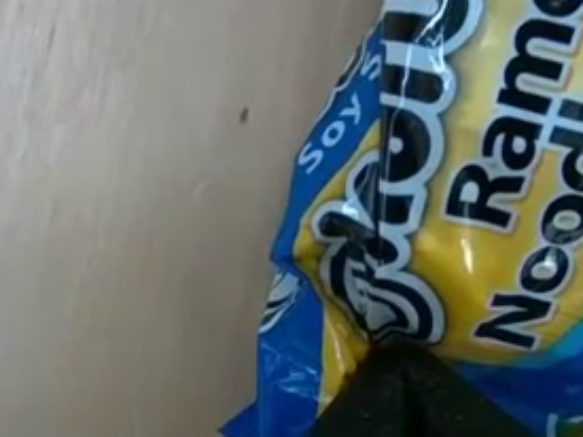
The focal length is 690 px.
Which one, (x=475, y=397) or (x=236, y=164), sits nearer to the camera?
(x=475, y=397)

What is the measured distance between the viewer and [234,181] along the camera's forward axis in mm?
105

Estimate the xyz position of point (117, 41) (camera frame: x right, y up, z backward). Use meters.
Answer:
(-0.025, 0.026, -0.103)

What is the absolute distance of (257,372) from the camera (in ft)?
0.341

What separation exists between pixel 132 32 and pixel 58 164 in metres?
0.022

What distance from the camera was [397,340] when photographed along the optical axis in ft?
0.346

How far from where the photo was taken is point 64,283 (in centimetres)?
9.9

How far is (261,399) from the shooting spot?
0.336 feet

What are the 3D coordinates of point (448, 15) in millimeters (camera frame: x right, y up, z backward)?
(21, 27, -92)

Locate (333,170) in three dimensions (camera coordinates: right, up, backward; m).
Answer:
(0.006, 0.007, -0.103)

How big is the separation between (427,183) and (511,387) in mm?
36

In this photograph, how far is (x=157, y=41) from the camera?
104mm

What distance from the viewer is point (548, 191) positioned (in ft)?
0.320

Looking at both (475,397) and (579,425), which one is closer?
(475,397)

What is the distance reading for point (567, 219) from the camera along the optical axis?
0.098 metres

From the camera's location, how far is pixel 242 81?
0.350ft

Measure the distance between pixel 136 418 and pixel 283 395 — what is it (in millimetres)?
22
